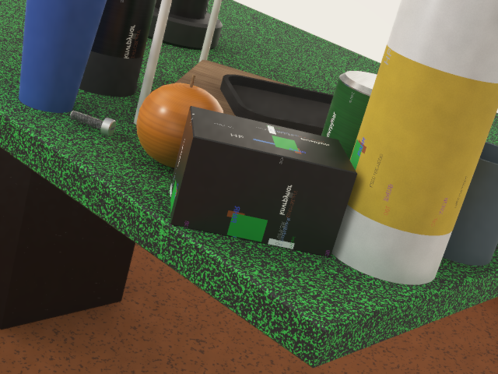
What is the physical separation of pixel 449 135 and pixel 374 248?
0.096 meters

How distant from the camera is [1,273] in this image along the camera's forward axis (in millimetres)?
2166

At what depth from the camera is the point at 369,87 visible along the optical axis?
0.719 meters

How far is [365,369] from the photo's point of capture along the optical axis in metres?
2.482

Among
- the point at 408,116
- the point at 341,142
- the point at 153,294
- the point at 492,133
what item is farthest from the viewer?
the point at 153,294

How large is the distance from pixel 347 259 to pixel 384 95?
12.1 cm

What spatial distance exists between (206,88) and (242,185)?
1.156ft

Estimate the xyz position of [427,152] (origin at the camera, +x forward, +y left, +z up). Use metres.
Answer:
(0.626, -0.121, 0.024)

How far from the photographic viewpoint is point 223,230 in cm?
65.5

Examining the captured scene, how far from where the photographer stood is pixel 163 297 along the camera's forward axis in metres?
2.562

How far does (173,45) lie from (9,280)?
114.5cm

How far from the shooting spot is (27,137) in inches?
29.66

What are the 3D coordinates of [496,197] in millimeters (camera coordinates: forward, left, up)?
(713, -192, -8)

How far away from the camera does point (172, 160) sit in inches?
29.00

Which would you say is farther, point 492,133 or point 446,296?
point 492,133

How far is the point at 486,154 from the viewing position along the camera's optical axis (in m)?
0.763

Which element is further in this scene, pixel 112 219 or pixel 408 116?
pixel 112 219

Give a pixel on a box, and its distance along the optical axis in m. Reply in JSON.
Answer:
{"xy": [260, 182], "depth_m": 0.644}
